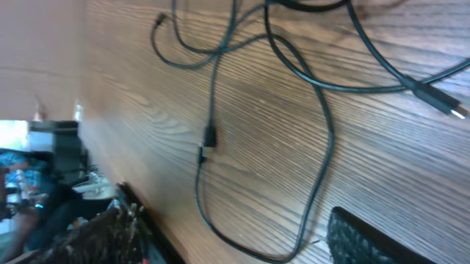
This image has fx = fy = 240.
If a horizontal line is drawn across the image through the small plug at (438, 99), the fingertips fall below it.
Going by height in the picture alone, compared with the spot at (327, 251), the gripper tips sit higher.
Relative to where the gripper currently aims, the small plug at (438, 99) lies 13.2 cm right and 2.6 cm up.
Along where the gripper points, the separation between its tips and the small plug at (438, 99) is 7.6 cm.
